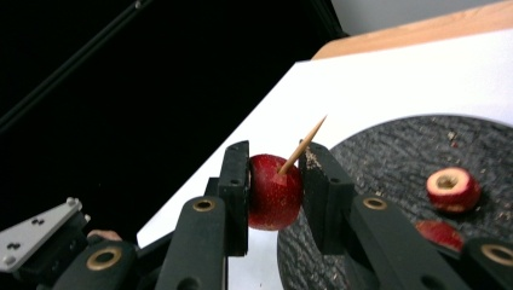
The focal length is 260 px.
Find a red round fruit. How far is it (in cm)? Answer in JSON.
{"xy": [275, 193], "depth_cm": 9.2}
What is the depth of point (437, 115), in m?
0.231
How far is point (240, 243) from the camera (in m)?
0.074
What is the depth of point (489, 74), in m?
0.253
